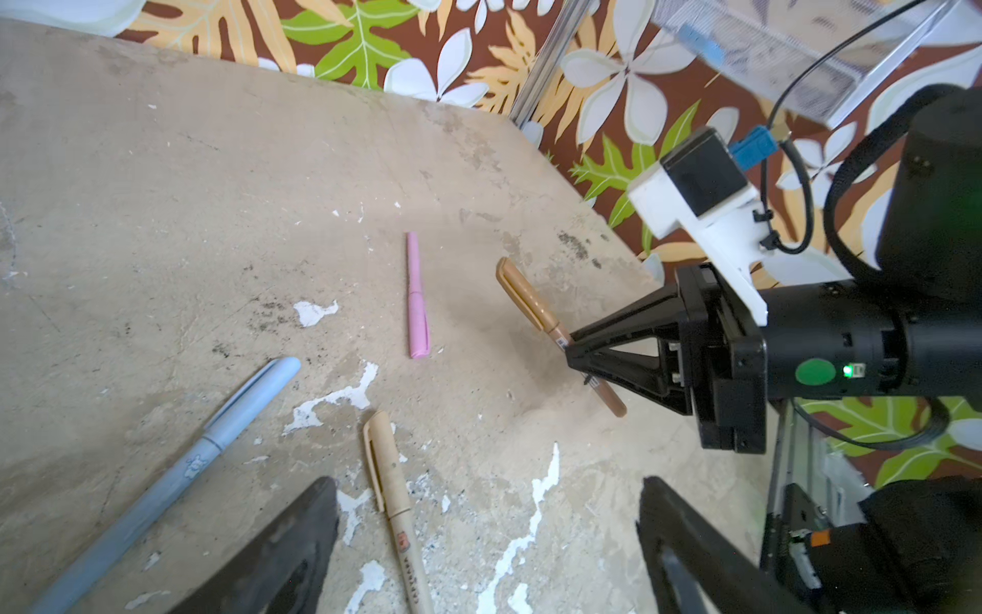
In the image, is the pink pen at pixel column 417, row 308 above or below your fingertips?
Above.
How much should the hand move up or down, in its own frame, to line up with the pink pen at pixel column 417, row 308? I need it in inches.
1.8 in down.
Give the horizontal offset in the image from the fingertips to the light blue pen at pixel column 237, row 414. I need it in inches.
5.3 in left.
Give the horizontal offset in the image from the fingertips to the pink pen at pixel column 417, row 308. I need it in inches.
2.2 in left.
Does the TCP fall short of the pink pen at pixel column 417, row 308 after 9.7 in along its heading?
No.
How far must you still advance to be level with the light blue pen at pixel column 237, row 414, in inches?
3.2 in.
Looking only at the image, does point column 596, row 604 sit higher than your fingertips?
No.
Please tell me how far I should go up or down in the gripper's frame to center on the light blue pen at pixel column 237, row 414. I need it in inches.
1.8 in down.
